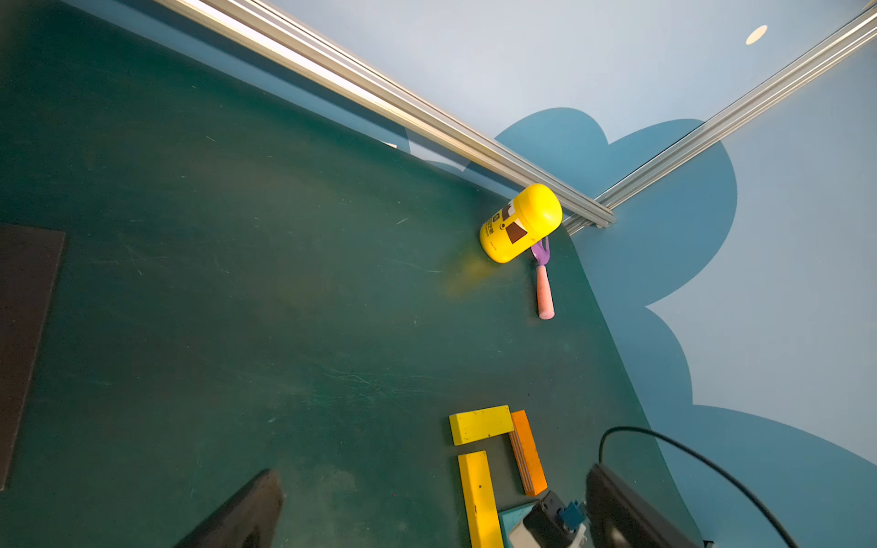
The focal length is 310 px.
Comparing how far the yellow can and the orange bar seen at (531, 471) are from the camera, the farther is the yellow can.
A grasp on the yellow can requires a jaw opening of about 6.6 cm.
The distance separating the yellow can seen at (528, 219) and the orange bar seen at (531, 471) is roughly 29.5 cm.
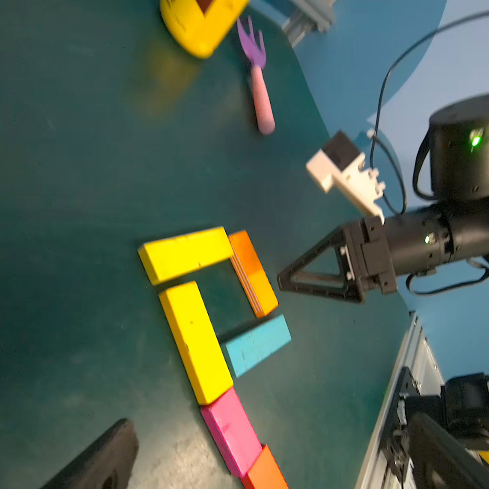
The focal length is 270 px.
Comparing how far the magenta block and the yellow can are from the camera, the farther is the yellow can.
A grasp on the magenta block requires a jaw opening of about 3.0 cm.
The distance separating the magenta block seen at (224, 415) and the orange bar seen at (251, 274) is roughly 12.1 cm.
